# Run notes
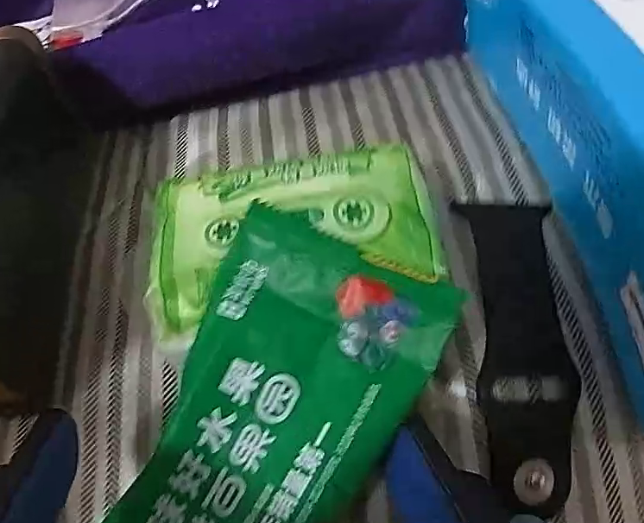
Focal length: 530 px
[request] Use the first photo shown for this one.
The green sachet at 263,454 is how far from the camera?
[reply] Depth: 10.9 cm.
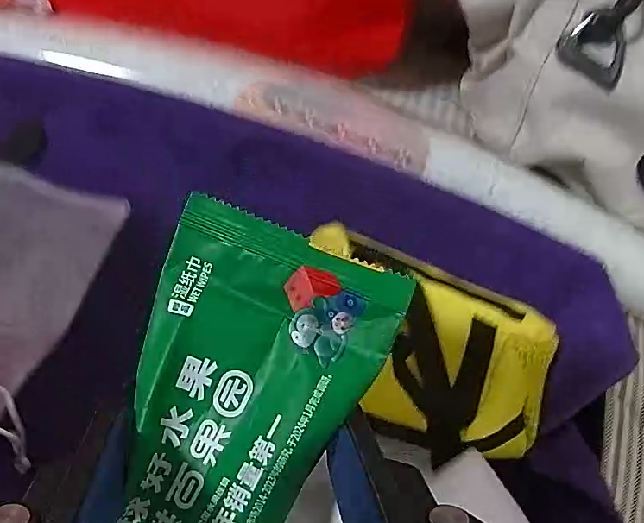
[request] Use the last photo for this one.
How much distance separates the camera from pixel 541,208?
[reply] Looks like 22.0 cm.
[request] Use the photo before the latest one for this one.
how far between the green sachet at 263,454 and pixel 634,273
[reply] Close to 9.3 cm.
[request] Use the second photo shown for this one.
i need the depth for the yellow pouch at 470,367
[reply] 17.7 cm.
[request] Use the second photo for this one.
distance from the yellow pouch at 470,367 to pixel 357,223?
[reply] Around 7.3 cm, point to point.
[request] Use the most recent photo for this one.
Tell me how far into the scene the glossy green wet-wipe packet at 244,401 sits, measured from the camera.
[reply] Looks like 10.8 cm.
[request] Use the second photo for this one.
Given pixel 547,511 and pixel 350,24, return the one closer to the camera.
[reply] Pixel 547,511 is in front.
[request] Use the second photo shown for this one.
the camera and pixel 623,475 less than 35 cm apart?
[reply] yep
